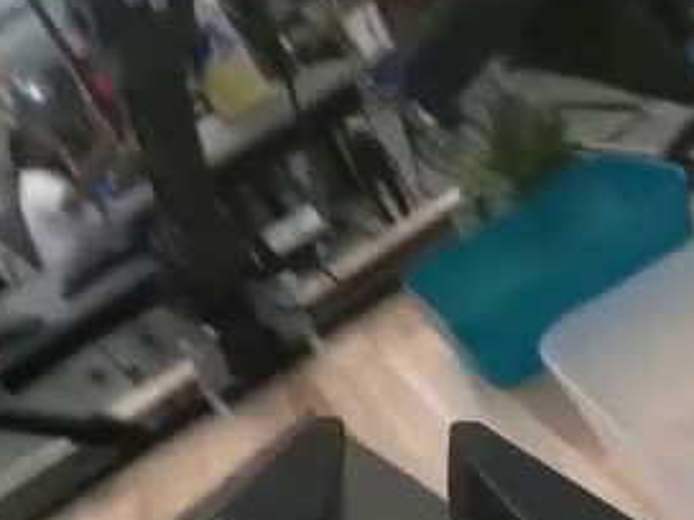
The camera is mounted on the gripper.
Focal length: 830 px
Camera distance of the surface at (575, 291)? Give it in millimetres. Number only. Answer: 539
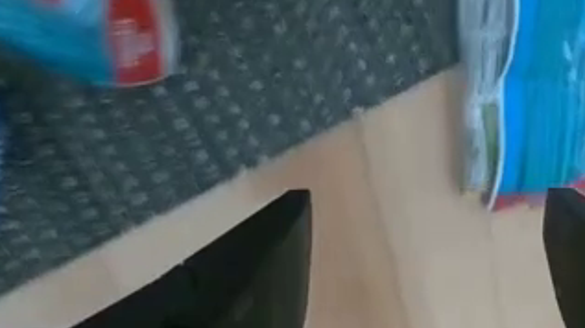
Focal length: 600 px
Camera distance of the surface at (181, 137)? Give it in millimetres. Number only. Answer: 168
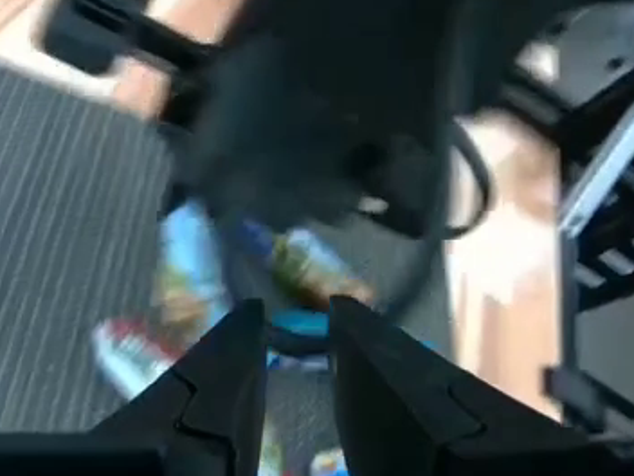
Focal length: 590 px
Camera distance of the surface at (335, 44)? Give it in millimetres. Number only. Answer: 139
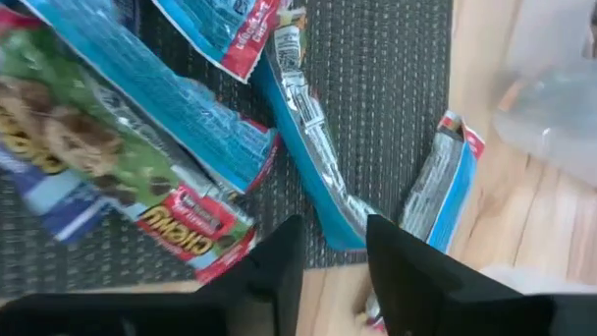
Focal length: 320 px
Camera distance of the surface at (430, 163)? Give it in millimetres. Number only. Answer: 189
